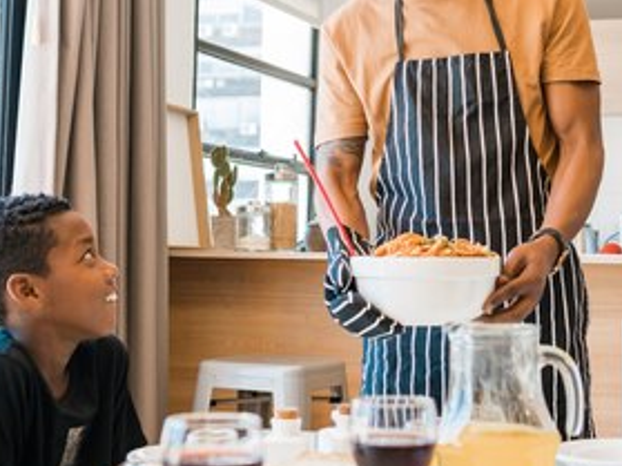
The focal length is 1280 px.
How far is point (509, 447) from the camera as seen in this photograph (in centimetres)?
114

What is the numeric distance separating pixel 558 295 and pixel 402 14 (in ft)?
1.73

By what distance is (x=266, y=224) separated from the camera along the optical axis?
14.5ft

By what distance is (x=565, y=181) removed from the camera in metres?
1.96

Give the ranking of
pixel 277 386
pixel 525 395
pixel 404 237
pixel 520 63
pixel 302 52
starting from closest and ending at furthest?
1. pixel 525 395
2. pixel 404 237
3. pixel 520 63
4. pixel 277 386
5. pixel 302 52

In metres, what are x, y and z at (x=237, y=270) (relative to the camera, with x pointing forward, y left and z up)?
(4.18, 0.23, -0.12)

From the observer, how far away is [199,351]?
4.25 meters

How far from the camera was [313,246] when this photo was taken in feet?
14.1

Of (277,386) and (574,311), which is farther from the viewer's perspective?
(277,386)

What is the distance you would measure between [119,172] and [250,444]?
3.01m

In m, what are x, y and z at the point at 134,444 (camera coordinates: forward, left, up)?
(2.13, 0.28, -0.34)

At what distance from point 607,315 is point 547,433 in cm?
269

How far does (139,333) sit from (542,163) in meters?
2.10

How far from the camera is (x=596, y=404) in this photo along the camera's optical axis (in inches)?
145

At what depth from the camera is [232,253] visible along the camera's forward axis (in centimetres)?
410

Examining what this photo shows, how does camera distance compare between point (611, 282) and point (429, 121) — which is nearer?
point (429, 121)

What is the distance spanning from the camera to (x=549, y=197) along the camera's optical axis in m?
2.01

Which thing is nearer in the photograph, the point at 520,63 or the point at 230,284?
the point at 520,63

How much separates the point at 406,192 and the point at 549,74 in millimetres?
298

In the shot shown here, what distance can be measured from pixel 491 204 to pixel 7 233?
828 mm

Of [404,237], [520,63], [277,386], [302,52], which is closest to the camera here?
[404,237]

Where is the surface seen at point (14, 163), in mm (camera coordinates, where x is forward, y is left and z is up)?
(3627, 813, 193)

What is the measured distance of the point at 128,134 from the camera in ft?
13.0
